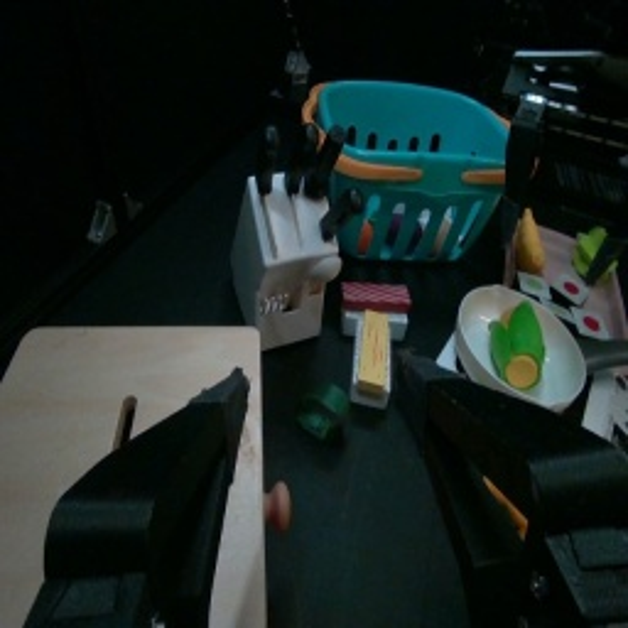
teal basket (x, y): (405, 160)
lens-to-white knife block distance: 32.2 cm
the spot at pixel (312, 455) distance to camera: 32.8 cm
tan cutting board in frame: Yes
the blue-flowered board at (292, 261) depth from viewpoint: Not visible
